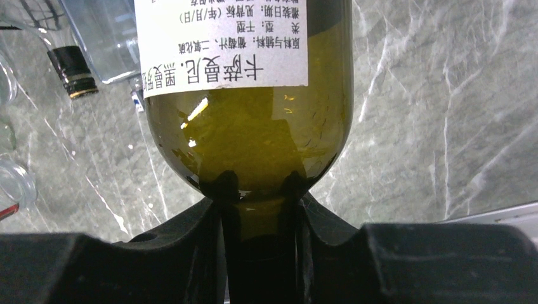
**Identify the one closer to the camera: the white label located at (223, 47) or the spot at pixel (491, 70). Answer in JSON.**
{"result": "white label located at (223, 47)"}

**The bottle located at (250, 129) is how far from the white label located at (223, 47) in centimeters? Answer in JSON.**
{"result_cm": 2.5}

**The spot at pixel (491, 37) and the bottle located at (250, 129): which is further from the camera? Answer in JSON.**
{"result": "spot at pixel (491, 37)"}

